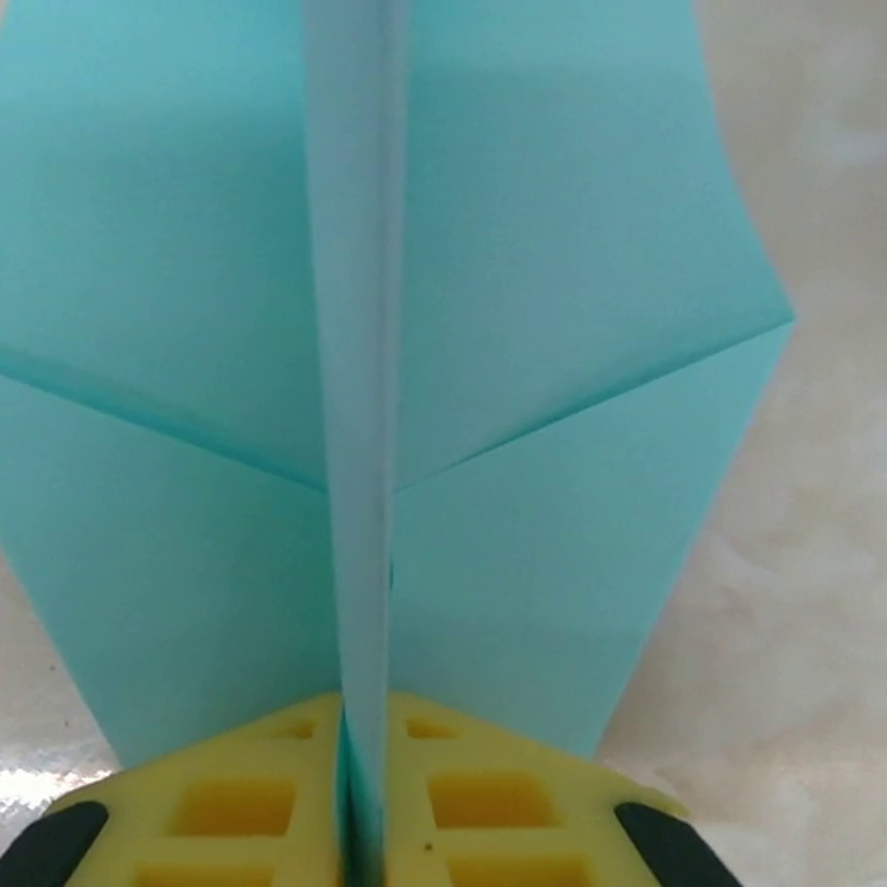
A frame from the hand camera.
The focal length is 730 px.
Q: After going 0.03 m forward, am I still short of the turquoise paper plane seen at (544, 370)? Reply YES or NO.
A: NO
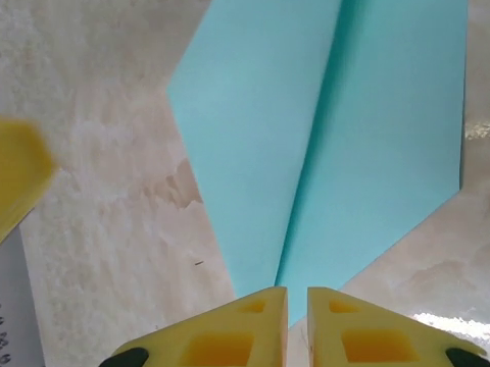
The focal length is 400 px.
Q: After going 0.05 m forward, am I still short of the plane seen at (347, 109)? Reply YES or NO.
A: YES
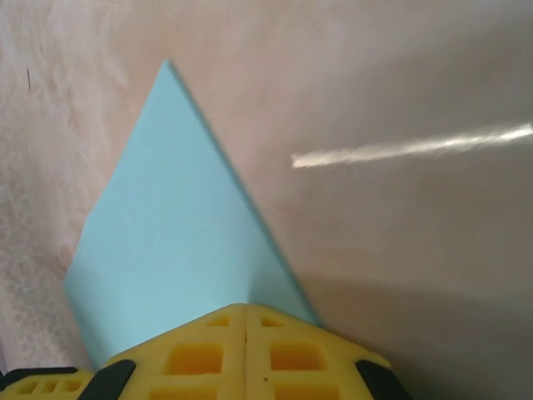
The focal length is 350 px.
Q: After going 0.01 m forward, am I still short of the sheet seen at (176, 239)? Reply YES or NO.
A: YES
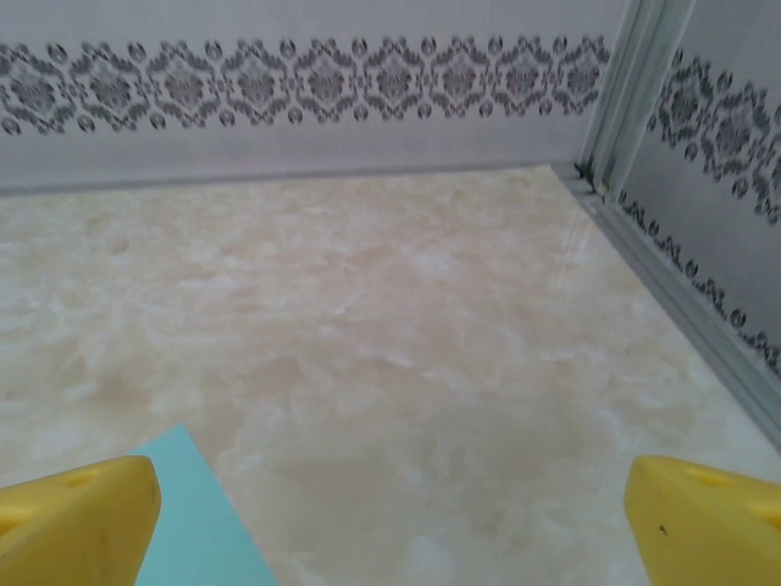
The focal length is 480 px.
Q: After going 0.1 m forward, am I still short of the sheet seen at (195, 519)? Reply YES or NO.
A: NO
